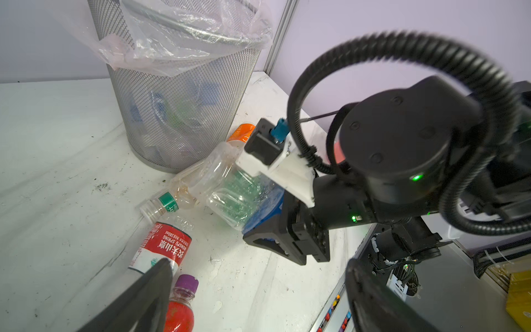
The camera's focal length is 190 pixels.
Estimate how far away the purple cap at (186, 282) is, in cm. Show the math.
True span ≈ 3.1 cm
Edges: (177, 279), (197, 286)
Span in pixels = √((197 − 177)² + (286 − 279)²) = 21 px
Distance = focal length × true span ÷ span in pixels = 190 × 3.1 ÷ 21 = 28.0 cm
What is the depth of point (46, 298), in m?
0.237
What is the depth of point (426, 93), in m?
0.111
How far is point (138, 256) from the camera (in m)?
0.252
